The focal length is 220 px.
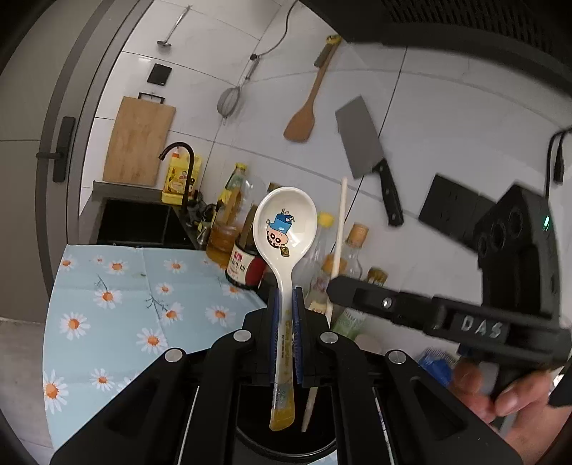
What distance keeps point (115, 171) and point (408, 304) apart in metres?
1.027

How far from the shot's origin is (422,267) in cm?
32.1

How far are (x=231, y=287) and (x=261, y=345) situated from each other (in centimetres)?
46.0

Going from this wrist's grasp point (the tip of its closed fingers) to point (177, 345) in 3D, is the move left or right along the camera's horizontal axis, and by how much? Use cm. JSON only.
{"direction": "left", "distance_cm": 17.7}

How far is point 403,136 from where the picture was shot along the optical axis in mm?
344

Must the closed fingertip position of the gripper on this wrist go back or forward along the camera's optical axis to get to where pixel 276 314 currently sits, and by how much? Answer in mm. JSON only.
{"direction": "back", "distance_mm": 33}

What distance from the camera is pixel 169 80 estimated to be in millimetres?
651

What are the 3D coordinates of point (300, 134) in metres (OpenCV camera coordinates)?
(0.035, -0.269, 0.522)

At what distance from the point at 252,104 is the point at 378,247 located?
69.1 centimetres

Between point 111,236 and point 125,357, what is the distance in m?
0.712

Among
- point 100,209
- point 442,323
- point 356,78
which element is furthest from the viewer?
point 100,209

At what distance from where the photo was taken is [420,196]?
1.069 ft

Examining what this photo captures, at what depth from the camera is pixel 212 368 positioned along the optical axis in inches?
2.40

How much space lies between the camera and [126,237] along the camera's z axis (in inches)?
30.19

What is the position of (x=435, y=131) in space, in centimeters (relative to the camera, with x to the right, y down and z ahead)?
(26.6, -19.3, 29.7)

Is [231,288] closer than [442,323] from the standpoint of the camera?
No

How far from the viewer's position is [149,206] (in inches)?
31.46

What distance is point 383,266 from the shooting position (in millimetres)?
372

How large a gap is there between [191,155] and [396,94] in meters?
0.731

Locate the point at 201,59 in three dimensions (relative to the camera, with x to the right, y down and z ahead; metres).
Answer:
(-0.379, -0.788, 0.673)

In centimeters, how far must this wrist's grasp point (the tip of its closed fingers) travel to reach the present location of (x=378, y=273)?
25.2

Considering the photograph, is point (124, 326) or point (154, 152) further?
point (154, 152)

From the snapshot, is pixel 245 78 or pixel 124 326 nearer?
pixel 124 326

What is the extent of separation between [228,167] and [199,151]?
25.6cm

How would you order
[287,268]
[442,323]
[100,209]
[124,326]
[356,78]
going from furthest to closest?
[100,209] > [356,78] > [124,326] > [287,268] > [442,323]

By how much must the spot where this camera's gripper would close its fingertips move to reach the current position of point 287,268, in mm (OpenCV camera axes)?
(0, -18, -1)

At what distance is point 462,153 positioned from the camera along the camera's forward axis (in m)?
0.264
